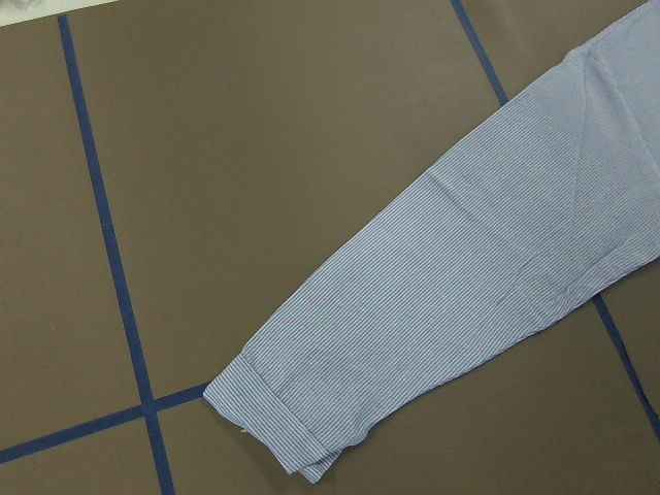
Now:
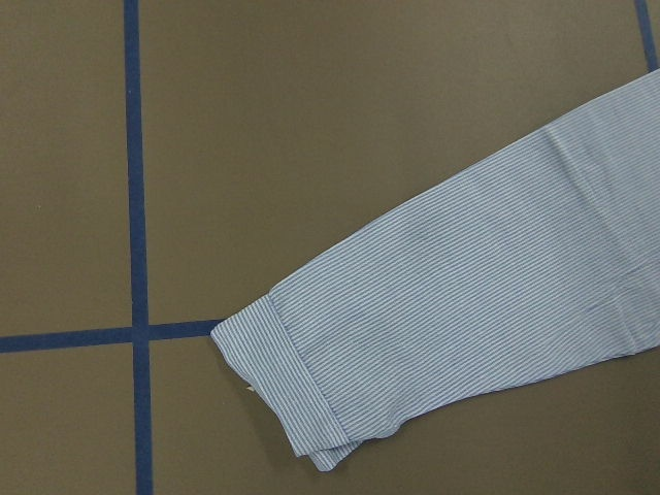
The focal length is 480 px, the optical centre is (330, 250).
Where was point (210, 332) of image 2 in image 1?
[202, 394]
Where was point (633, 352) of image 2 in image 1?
[543, 327]
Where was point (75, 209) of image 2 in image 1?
[81, 324]
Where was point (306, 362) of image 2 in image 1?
[282, 399]
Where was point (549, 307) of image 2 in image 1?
[465, 308]
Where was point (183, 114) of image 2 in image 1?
[147, 232]
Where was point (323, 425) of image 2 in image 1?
[305, 445]
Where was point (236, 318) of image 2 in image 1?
[220, 377]
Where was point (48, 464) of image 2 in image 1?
out of view
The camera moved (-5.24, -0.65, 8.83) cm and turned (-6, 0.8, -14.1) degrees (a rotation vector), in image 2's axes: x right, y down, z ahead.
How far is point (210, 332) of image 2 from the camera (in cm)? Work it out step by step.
In image 1: (202, 394)
Lens distortion: small
Without the rotation = (202, 394) rotated by (6, -0.8, 14.1) degrees = (173, 306)
Shift in x = 173 - 210 = -37 px
Pixels from centre = 173 - 330 = -157 px
Depth = (focal length * move right - pixels from centre * move ahead) / shift = (480 * (-5.24) - (-157) * 8.83) / (-37) = (-2515.2 - (-1386.31)) / (-37) = -1128.89 / (-37) = 30.5 cm
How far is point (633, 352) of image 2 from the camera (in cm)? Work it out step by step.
In image 1: (543, 327)
Lens distortion: small
Without the rotation = (543, 327) rotated by (6, -0.8, 14.1) degrees = (513, 324)
Shift in x = 513 - 633 = -120 px
Pixels from centre = 513 - 330 = 183 px
Depth = (focal length * move right - pixels from centre * move ahead) / shift = (480 * (-5.24) - 183 * 8.83) / (-120) = (-2515.2 - 1615.89) / (-120) = -4131.09 / (-120) = 34.4 cm
